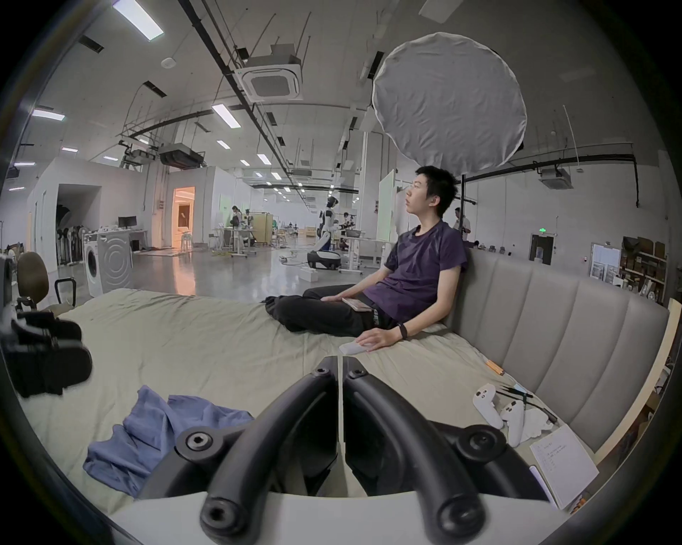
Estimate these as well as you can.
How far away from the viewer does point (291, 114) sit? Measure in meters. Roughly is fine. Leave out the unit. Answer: 5.3
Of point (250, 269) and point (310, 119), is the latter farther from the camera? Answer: yes
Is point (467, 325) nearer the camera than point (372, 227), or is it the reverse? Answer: point (467, 325)
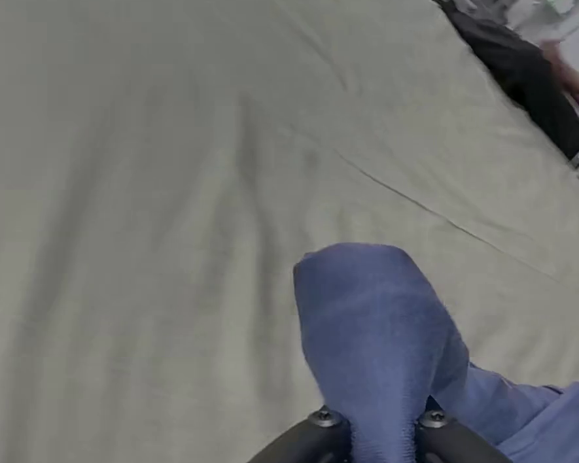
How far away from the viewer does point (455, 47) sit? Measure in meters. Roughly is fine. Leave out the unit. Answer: 0.7
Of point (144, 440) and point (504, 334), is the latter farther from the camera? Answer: yes
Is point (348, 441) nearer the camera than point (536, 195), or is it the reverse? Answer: point (348, 441)
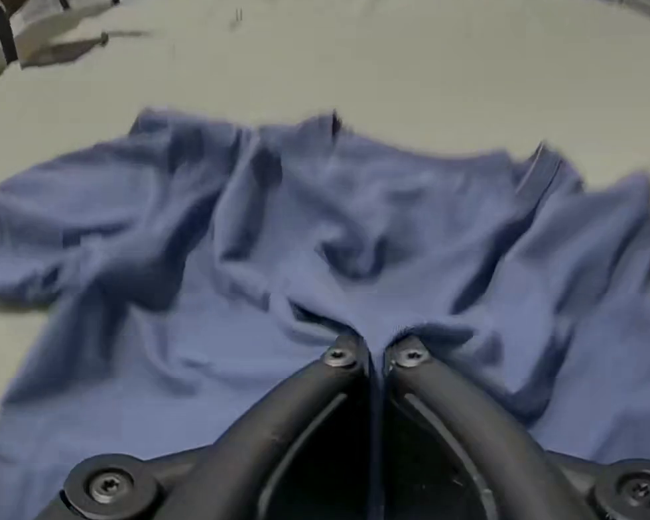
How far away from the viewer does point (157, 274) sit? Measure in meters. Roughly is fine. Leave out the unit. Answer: 0.2
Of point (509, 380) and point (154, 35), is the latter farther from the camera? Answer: yes
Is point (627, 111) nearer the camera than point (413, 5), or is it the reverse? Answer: point (627, 111)
